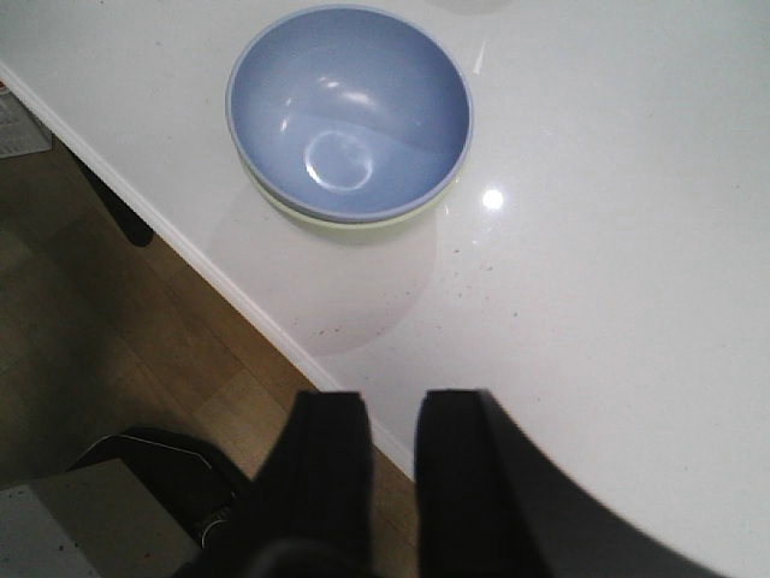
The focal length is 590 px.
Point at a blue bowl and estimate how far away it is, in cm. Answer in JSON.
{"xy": [349, 107], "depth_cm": 37.9}
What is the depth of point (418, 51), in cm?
35.1
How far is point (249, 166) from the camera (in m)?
0.305
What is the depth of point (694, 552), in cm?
30.3
